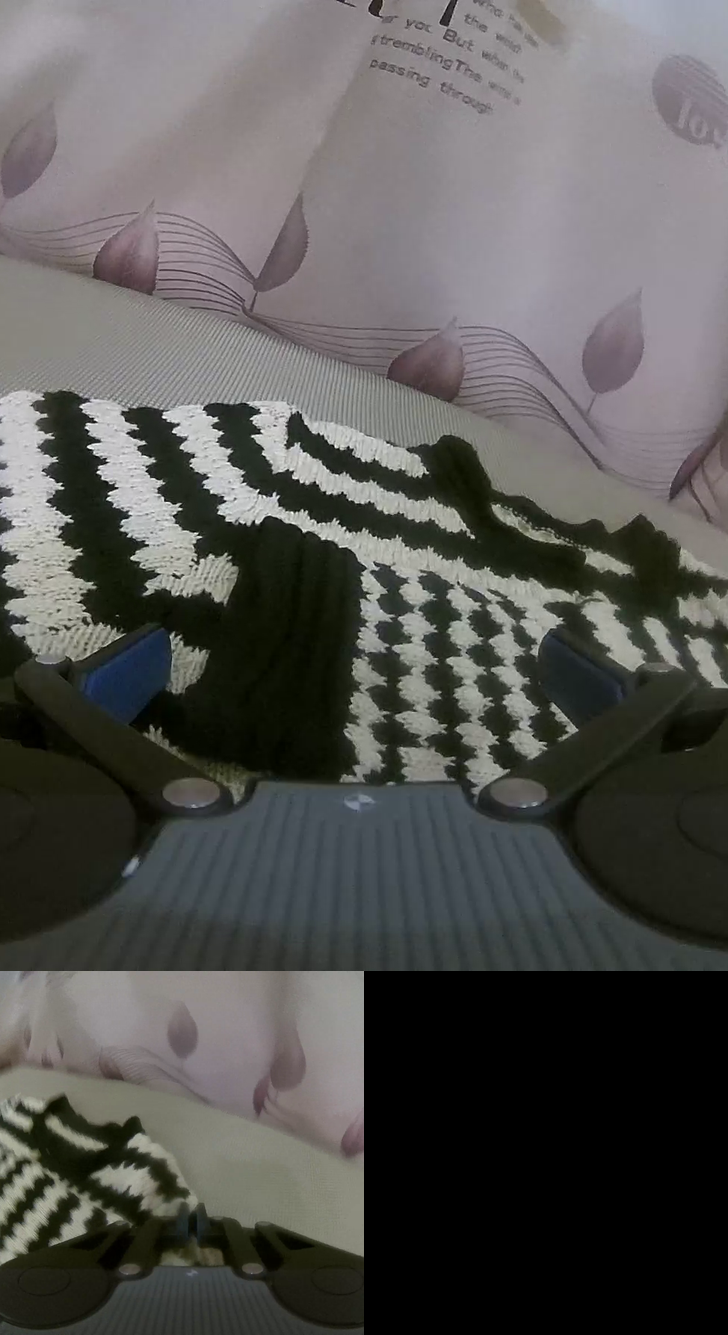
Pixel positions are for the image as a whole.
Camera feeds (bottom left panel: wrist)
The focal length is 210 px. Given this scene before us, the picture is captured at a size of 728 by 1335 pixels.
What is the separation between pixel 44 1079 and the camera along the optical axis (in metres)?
0.35

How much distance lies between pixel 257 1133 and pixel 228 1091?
0.261 ft

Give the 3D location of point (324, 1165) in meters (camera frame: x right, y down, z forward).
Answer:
(0.169, 0.013, 0.203)

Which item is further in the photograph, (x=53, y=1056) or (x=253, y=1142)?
(x=53, y=1056)

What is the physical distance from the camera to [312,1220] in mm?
150

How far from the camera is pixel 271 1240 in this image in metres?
0.07

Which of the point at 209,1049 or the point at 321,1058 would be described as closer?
the point at 321,1058

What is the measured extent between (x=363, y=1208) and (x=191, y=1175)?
7.73 inches

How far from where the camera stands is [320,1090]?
0.21m

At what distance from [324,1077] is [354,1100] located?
5.2 centimetres

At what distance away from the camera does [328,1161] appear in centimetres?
20.8

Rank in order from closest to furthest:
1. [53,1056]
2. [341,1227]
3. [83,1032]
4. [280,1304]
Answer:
[280,1304]
[341,1227]
[83,1032]
[53,1056]

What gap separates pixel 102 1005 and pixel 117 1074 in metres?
0.13

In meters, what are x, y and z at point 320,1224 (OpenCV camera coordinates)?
(0.123, 0.063, 0.146)

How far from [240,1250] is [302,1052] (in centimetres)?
23.8

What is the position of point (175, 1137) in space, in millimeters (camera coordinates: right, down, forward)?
(-6, -16, 222)

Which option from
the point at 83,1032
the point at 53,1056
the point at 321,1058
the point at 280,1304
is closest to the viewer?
the point at 280,1304

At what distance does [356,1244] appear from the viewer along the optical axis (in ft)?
0.42

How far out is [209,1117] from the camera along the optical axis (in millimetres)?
255

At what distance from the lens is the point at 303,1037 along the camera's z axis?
0.606 ft

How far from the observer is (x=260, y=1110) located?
0.27m

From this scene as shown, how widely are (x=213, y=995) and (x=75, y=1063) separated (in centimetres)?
30.4

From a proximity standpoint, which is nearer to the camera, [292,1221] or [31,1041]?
[292,1221]
